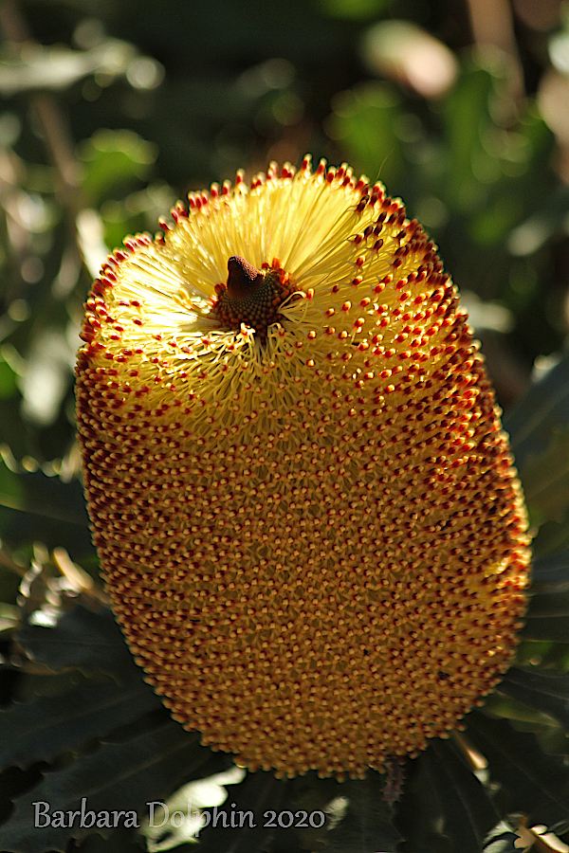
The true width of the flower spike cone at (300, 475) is 0.079 metres.
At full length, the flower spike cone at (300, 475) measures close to 0.115 metres.
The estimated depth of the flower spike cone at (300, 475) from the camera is 0.232 metres.
